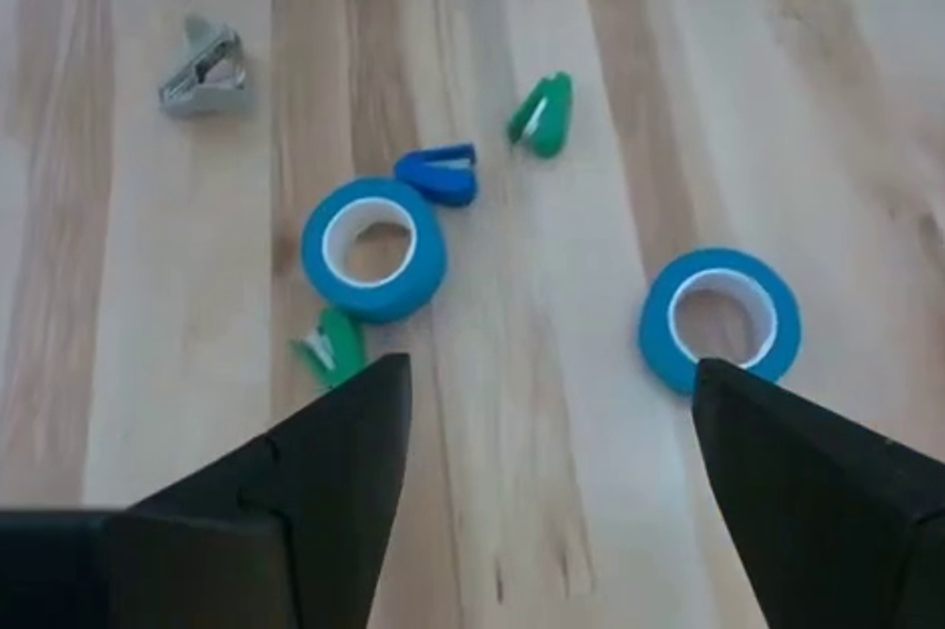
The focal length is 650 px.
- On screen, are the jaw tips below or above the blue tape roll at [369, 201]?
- below
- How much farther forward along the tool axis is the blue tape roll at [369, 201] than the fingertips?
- 0.189 metres
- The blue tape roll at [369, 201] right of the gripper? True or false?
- false
